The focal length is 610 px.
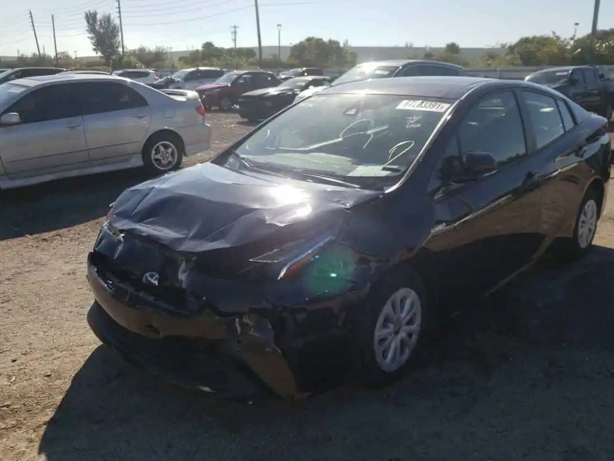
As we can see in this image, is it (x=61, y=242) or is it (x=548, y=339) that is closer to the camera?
(x=548, y=339)

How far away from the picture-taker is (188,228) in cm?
320

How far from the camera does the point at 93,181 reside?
30.5ft

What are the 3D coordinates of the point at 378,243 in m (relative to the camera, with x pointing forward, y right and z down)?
(3.20, 0.38, 0.07)

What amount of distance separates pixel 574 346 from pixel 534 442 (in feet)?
3.98

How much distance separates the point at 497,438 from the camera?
3057 millimetres

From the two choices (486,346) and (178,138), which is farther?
(178,138)

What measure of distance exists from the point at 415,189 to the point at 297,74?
78.2ft

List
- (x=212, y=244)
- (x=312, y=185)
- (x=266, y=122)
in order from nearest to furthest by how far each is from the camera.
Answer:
1. (x=212, y=244)
2. (x=312, y=185)
3. (x=266, y=122)

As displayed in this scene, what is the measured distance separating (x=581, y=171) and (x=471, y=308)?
168 cm

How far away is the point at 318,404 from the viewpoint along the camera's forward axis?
11.0 ft

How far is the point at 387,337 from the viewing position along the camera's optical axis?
10.9 feet

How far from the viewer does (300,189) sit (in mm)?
3580

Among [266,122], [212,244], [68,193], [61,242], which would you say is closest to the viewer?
[212,244]

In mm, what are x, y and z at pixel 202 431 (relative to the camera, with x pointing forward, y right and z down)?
(3104, -534, 1027)

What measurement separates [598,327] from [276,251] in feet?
8.68

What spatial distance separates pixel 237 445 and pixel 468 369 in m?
1.53

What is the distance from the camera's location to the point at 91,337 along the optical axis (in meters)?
4.13

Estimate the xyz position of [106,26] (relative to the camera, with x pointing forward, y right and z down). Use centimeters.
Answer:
(7489, -2427, -2474)

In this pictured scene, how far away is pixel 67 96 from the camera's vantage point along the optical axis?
8.48 metres

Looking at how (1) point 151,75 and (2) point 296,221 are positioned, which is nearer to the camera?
(2) point 296,221

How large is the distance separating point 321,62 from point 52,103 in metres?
47.7

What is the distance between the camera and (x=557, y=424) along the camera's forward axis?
3.17 metres
